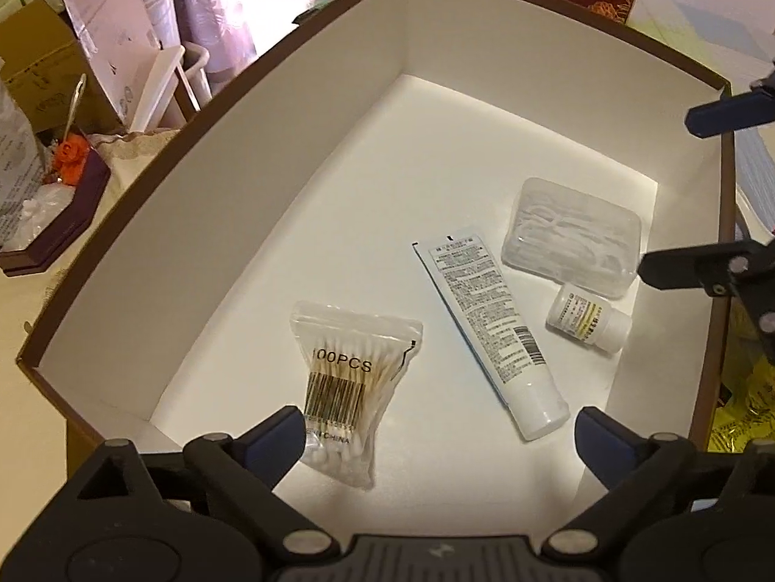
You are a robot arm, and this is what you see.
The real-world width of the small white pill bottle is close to 3 cm.
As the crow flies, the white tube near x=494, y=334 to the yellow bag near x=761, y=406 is 19 cm.
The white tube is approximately 3 cm in width.
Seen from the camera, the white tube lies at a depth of 25 cm.
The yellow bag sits 24 cm from the camera.
